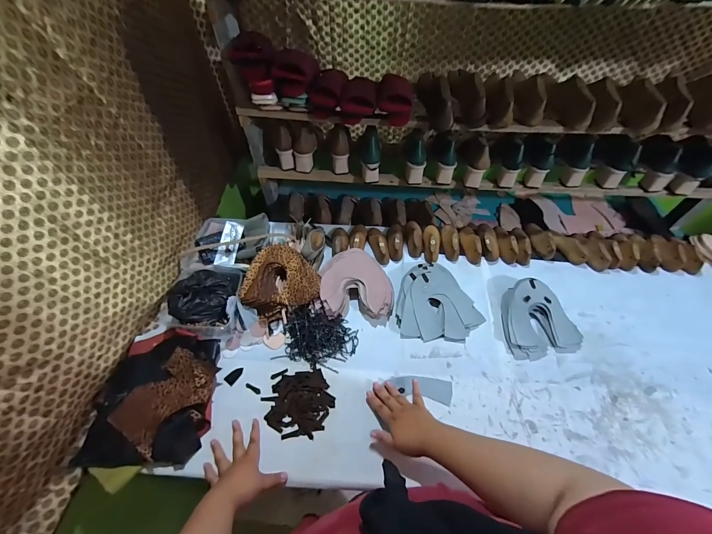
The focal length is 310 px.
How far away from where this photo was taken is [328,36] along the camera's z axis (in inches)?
38.22

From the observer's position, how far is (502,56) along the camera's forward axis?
3.223 ft

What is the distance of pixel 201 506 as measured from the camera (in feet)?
1.487

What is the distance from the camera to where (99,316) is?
61.9 cm

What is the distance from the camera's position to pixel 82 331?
586mm

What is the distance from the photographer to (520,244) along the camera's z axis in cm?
87.0

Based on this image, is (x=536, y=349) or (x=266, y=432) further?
(x=536, y=349)

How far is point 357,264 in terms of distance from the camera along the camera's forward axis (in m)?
0.825

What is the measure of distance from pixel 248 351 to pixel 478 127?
0.811m

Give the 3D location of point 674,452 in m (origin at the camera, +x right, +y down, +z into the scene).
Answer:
(0.633, 0.370, 0.611)

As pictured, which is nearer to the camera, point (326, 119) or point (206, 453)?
point (206, 453)

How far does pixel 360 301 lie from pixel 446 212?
64.7cm

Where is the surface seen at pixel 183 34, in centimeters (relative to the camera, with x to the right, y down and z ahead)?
(-48.2, -65.1, 85.9)

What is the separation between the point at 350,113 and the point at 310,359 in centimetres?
61.8

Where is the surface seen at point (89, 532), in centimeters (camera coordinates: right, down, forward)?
(-59.4, 59.1, 68.4)

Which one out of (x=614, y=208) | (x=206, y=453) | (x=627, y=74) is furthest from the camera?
(x=614, y=208)

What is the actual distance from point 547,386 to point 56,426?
1001 mm

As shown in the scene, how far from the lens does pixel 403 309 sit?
778 millimetres

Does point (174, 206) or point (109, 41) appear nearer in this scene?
point (109, 41)

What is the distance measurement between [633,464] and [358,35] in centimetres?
128.5

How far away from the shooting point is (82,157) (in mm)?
565

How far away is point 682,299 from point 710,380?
0.765 feet

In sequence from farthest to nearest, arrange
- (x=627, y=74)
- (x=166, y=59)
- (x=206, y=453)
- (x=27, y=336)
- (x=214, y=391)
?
(x=627, y=74) → (x=166, y=59) → (x=214, y=391) → (x=206, y=453) → (x=27, y=336)
